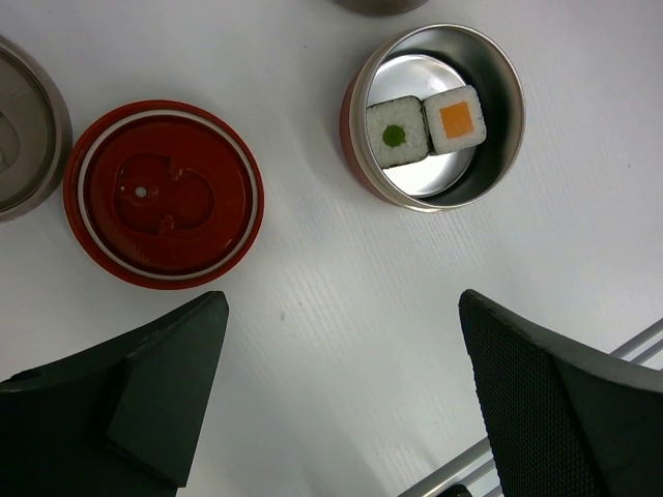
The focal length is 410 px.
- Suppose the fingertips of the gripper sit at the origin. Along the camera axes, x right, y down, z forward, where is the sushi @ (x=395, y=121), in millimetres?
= (36, -100, 106)
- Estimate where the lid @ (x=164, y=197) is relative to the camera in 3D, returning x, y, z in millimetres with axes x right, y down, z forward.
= (-111, -33, 259)
